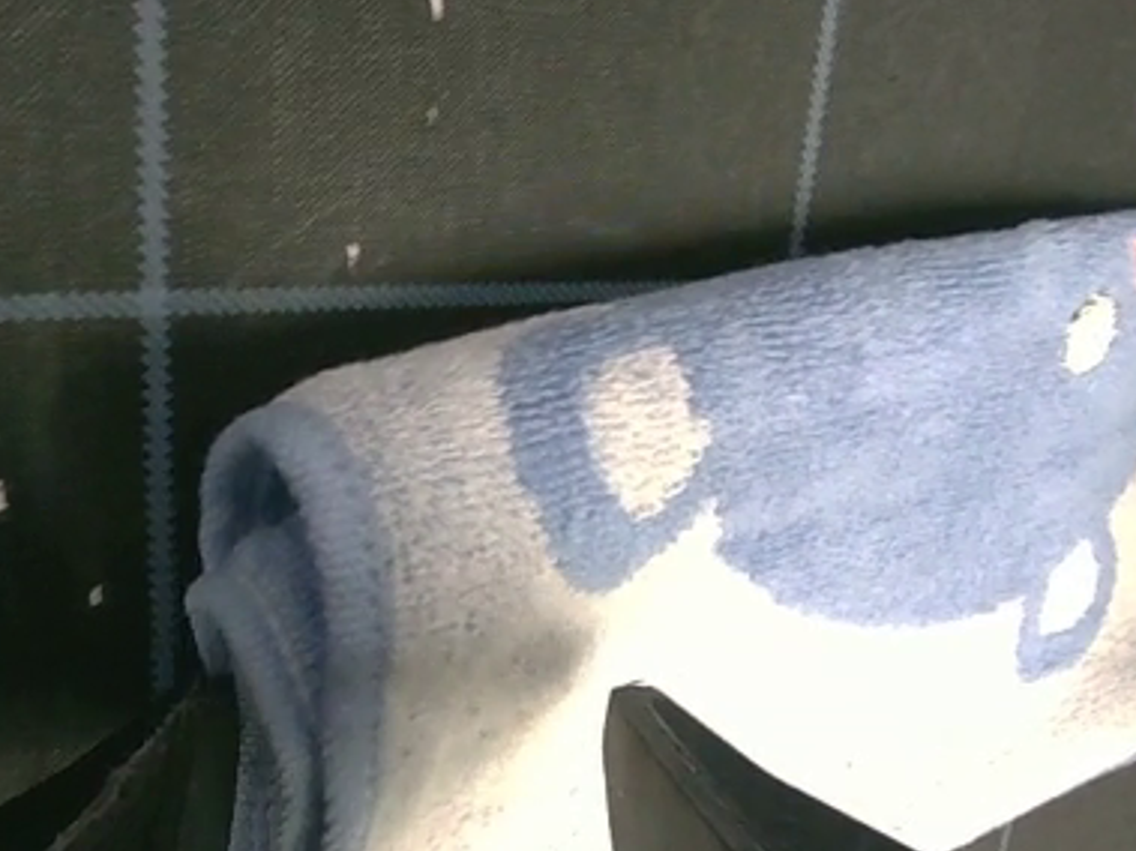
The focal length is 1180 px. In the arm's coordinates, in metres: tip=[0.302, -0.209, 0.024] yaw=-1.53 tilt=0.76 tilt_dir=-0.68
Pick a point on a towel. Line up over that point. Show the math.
Towel: at (873, 504)
Where the gripper would land: (414, 707)
Offset right in the image ≈ 0.079 m
Offset up in the image ≈ 0.016 m
Image right, in the arm's axes = (cos(yaw), sin(yaw)) = (cos(-1.53), sin(-1.53)) = (0.041, -0.999)
Image up, in the arm's axes = (-sin(yaw), cos(yaw)) = (0.999, 0.041)
Move = offset right · image right + offset up · image up = 0.079 · (0.041, -0.999) + 0.016 · (0.999, 0.041) = (0.019, -0.078) m
New position = tip + move = (0.302, -0.209) + (0.019, -0.078) = (0.321, -0.287) m
Distance to move = √(0.019² + (-0.078)²) = 0.080 m
Lined up before moving (within 0.02 m)? 0.080 ≥ 0.02, so no
